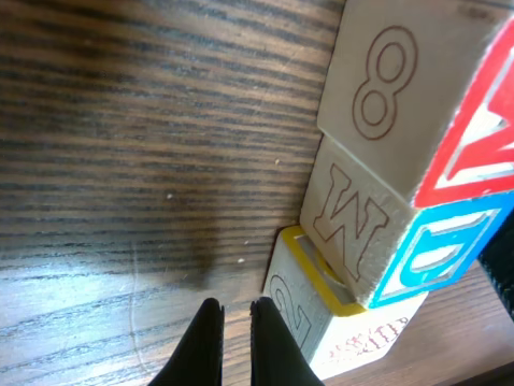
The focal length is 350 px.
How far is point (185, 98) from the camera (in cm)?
6.5
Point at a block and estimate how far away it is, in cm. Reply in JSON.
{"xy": [344, 336], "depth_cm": 8.3}
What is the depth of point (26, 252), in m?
0.072
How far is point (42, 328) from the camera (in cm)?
8.7
